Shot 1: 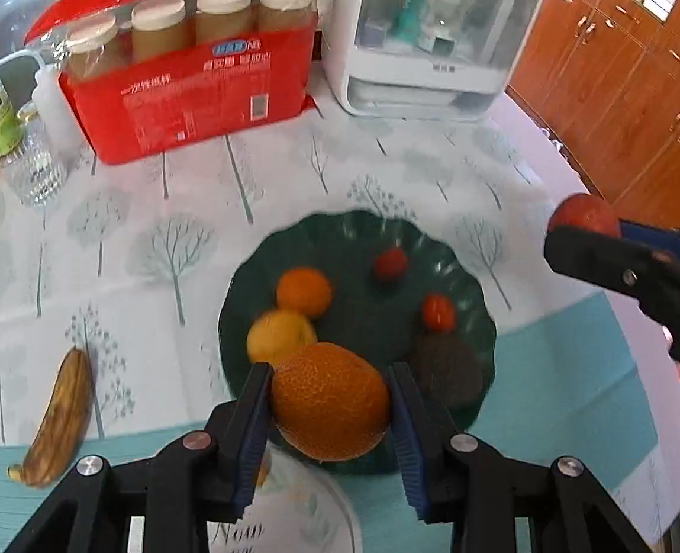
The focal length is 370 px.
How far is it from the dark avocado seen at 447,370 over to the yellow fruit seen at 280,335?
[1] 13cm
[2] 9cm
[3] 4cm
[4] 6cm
1
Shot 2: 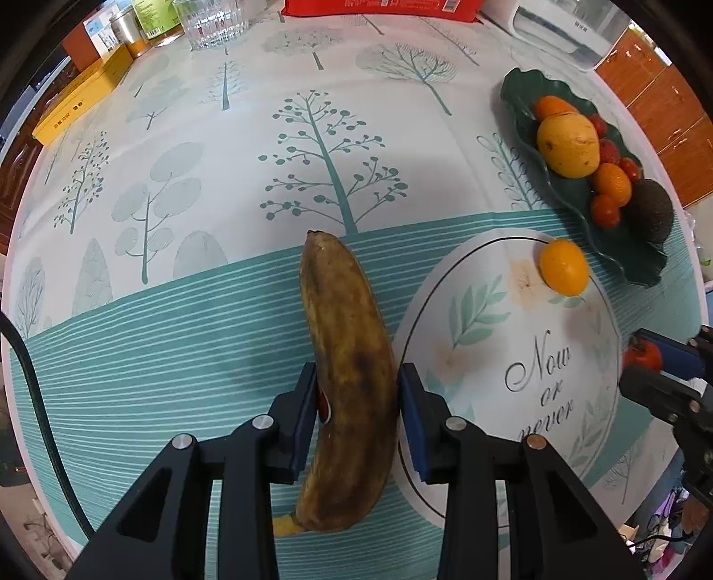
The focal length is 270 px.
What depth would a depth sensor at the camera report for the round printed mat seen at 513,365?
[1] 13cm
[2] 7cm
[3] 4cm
1
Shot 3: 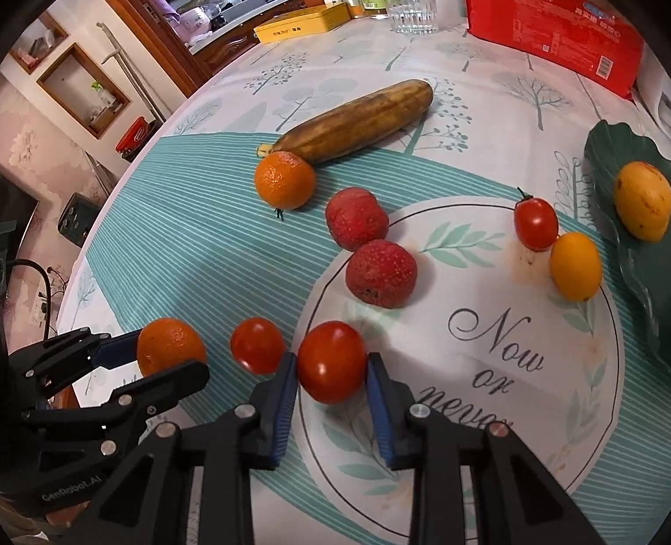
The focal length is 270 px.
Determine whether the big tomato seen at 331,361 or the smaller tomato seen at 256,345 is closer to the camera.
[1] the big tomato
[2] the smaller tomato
1
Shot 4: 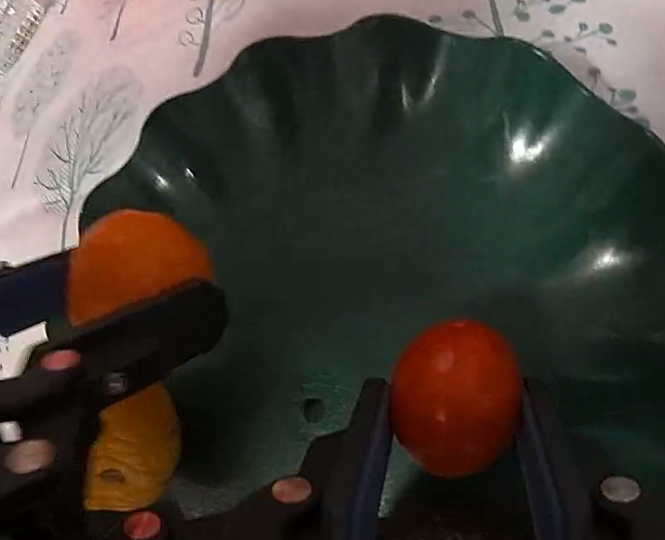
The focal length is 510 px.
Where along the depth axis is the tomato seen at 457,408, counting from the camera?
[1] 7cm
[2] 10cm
2
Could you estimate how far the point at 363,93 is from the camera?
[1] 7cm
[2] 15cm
2
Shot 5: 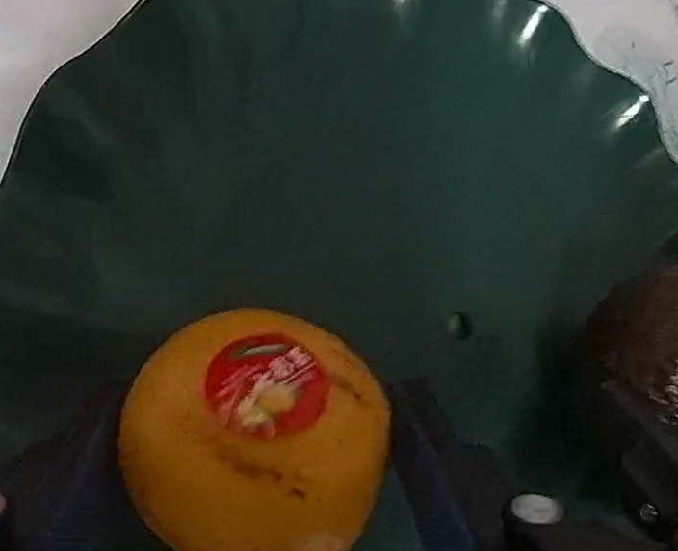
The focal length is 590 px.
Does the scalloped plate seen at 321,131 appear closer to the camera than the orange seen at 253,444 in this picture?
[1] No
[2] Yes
1
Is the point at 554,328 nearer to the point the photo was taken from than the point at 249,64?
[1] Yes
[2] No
2
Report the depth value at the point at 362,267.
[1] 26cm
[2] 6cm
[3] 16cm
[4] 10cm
3
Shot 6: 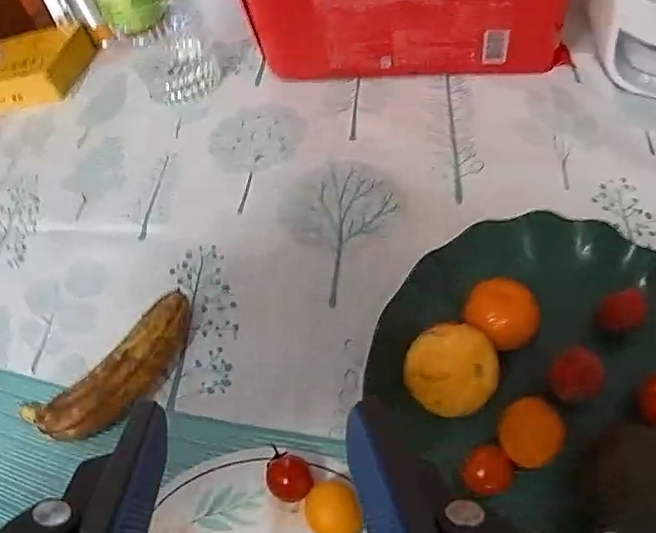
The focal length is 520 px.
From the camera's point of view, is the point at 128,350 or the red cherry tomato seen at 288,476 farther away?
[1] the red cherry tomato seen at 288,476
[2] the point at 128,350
2
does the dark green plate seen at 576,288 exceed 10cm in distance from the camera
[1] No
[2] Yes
2
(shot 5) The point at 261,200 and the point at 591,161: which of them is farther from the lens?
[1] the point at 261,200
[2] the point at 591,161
2
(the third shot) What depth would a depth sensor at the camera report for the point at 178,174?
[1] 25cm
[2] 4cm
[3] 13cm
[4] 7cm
1
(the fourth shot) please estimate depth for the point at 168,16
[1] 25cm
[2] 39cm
1
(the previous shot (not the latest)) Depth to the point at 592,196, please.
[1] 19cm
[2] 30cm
1
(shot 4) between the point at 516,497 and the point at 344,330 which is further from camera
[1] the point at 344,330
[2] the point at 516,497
1
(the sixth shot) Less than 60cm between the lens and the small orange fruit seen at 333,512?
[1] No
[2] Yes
2
